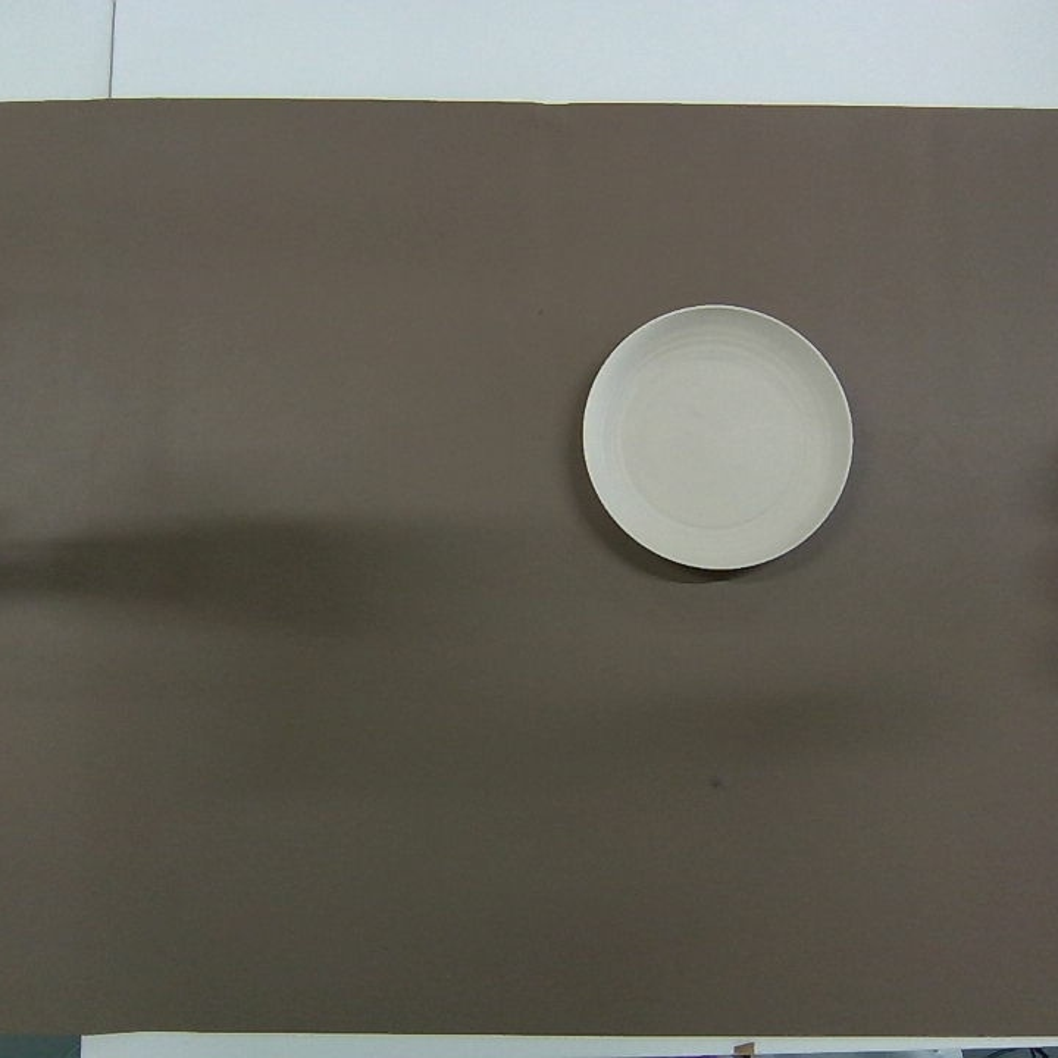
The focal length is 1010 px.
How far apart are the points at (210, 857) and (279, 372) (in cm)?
41.3
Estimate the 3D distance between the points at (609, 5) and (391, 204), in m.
0.273
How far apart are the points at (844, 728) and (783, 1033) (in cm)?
24.9
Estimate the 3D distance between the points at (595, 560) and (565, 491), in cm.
6.5
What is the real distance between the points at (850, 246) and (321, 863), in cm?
69.5
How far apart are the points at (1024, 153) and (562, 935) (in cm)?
78.3
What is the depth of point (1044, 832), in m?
0.832
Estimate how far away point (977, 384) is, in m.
0.875
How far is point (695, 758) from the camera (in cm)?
83.9
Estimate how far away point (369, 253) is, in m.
0.886
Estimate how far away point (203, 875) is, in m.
0.828
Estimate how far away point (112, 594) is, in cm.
84.8
